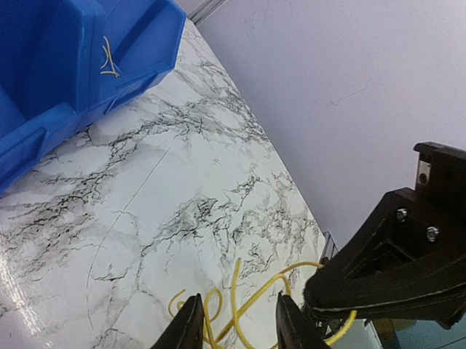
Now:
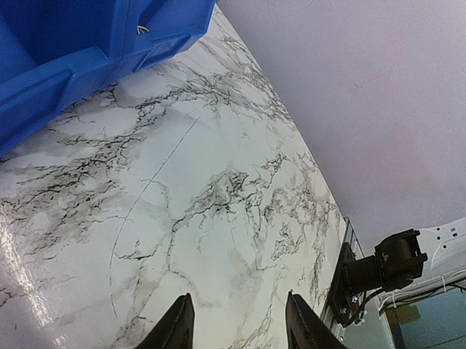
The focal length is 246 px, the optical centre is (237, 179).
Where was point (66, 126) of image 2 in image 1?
[47, 166]
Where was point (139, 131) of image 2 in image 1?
[111, 167]
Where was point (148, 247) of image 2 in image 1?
[120, 270]
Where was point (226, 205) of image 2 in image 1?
[193, 230]
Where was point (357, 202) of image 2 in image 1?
[337, 217]
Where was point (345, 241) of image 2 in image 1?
[324, 255]
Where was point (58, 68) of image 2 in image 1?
[34, 127]
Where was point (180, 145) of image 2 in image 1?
[149, 177]
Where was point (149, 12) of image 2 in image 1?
[122, 49]
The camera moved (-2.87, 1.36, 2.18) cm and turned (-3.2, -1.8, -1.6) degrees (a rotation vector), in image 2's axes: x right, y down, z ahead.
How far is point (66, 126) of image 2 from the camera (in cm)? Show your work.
Same point in image 1: (47, 166)
Lens distortion: too large to triangulate
Depth ≈ 13.7 cm
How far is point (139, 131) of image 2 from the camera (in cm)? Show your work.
Same point in image 1: (111, 167)
Lens distortion: too large to triangulate
Depth ≈ 18.8 cm
